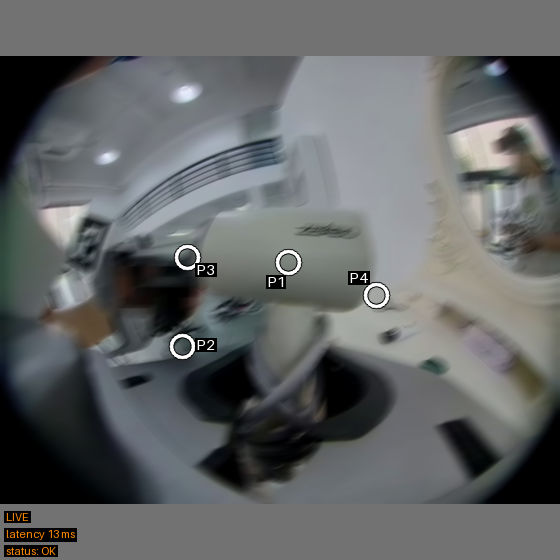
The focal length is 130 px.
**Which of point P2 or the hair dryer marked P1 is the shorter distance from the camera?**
The hair dryer marked P1

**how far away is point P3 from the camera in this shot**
Roughly 6.6 centimeters

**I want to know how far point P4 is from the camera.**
Roughly 46.4 centimeters

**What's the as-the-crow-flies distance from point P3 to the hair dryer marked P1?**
Roughly 5.8 centimeters

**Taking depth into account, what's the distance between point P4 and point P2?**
Roughly 218.9 centimeters

